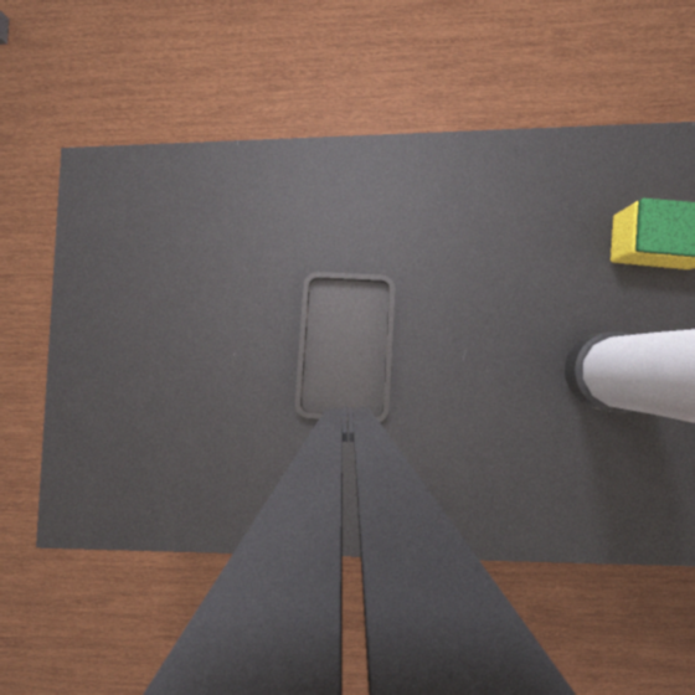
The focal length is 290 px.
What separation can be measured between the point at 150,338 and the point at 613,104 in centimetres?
154.2

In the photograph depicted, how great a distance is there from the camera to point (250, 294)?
0.36 meters

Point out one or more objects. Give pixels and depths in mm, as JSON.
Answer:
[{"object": "tray", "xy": [345, 344], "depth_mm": 350}, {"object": "sponge", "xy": [655, 233], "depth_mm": 307}]

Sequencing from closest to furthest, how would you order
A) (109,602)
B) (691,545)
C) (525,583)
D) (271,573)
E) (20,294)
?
1. (271,573)
2. (691,545)
3. (525,583)
4. (109,602)
5. (20,294)

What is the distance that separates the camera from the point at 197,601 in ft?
3.09

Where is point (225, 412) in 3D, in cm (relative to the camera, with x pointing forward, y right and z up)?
(35.5, -15.1, -8.0)

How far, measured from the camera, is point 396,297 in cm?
35.4

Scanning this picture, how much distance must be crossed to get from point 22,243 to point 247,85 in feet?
3.30

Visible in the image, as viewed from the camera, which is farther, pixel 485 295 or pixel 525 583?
pixel 525 583

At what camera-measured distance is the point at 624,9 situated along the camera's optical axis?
1000 millimetres

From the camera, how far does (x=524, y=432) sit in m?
0.34

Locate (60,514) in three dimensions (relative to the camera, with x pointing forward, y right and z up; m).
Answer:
(0.357, -0.356, -0.207)

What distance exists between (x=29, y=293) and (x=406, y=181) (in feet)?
4.58

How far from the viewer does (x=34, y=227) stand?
105.4cm

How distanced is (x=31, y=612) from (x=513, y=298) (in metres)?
1.69

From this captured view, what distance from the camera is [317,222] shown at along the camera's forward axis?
0.36 m

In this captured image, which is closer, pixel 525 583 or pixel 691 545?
pixel 691 545

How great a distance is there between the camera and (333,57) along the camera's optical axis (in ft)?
3.41
